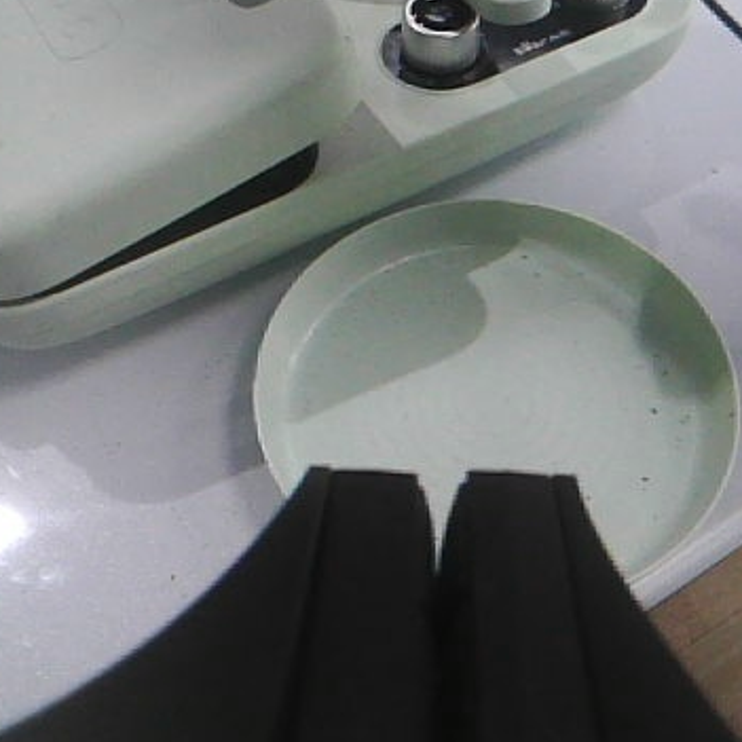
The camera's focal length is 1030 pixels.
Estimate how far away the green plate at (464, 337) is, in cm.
40.3
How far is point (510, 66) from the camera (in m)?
0.446
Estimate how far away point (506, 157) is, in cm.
49.7
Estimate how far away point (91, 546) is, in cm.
37.6
